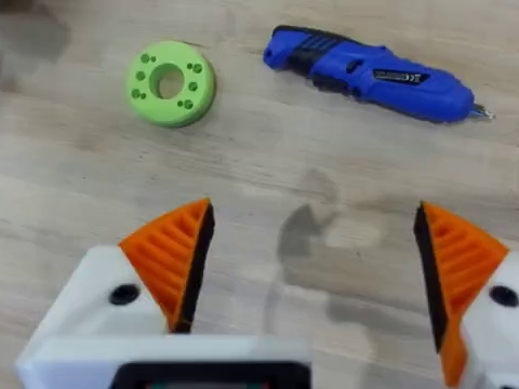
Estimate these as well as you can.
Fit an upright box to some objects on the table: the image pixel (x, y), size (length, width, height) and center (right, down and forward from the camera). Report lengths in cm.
blue electric screwdriver: [333, 62], [22.1, 5.0, 4.3], [11.4, -11.0, 37.2] cm
black plastic part: [324, 82], [3.6, 1.0, 2.7], [7.1, -10.8, 38.9] cm
green plastic ring: [196, 96], [9.0, 8.5, 2.2], [-8.9, -11.4, 42.5] cm

